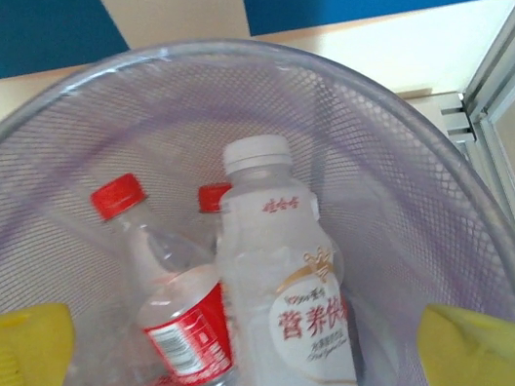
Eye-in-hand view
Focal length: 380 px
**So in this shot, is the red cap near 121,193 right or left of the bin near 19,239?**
right

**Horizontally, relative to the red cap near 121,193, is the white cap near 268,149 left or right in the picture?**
right

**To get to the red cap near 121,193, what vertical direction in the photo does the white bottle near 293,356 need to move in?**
up

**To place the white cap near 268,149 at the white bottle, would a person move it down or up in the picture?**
down

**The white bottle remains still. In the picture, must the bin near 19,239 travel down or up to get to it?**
down

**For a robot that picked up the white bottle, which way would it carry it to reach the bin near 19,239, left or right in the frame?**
left

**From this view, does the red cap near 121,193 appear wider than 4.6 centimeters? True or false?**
false

